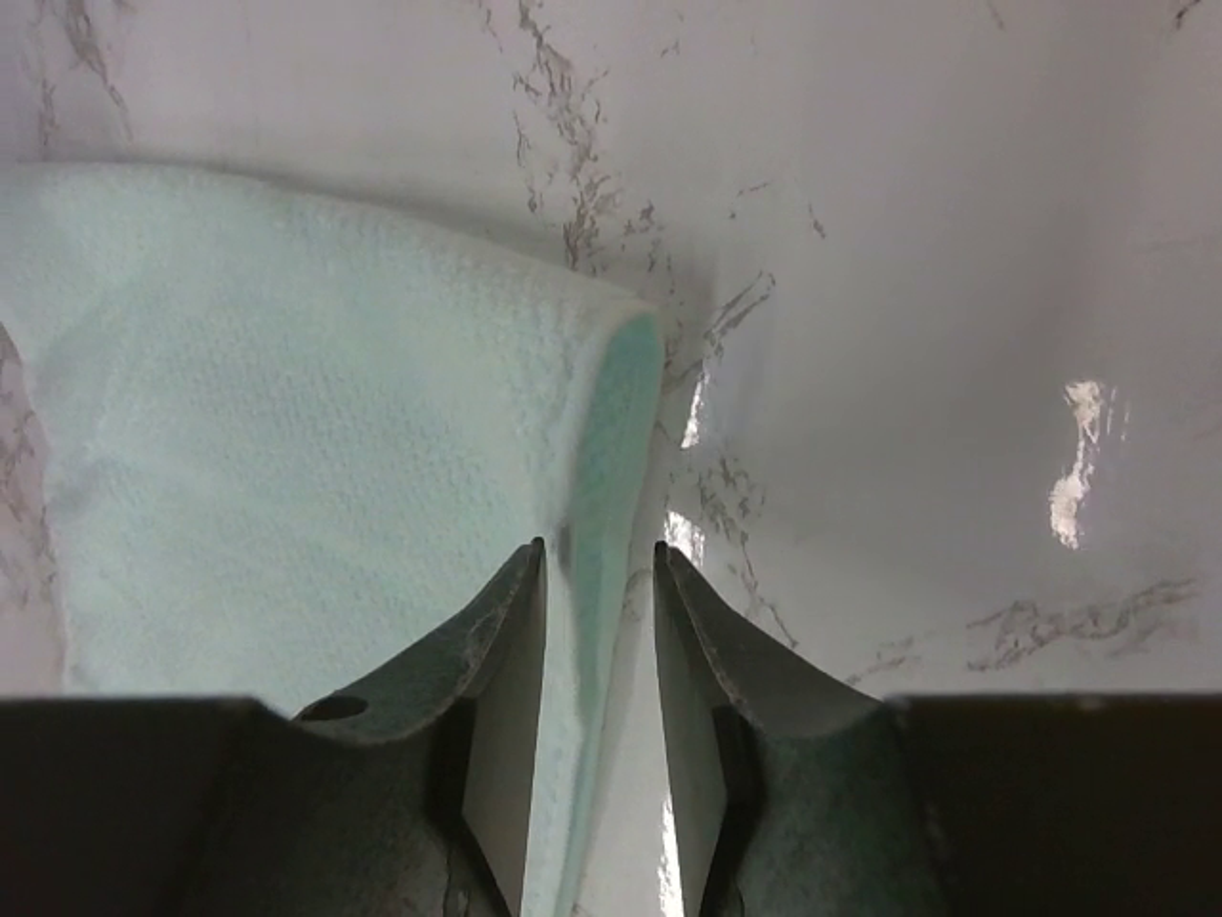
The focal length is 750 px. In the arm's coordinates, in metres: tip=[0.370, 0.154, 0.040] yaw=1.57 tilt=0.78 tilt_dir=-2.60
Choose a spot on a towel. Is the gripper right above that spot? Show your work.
Towel: pixel (312, 405)
Where the gripper would land: (641, 534)
Offset right in the image ~ -0.097 m
Offset up in the image ~ 0.024 m
Image right, in the arm's axes = (cos(yaw), sin(yaw)) = (cos(1.57), sin(1.57)) = (0.001, 1.000)
Image up, in the arm's axes = (-sin(yaw), cos(yaw)) = (-1.000, 0.001)
Move = offset right * image right + offset up * image up = -0.097 * (0.001, 1.000) + 0.024 * (-1.000, 0.001) = (-0.024, -0.097) m
New position = tip + move = (0.370, 0.154) + (-0.024, -0.097) = (0.346, 0.057) m
Distance to move = sqrt((-0.024)**2 + (-0.097)**2) = 0.100 m
Lined up (within 0.02 m)? 0.100 >= 0.02, so no
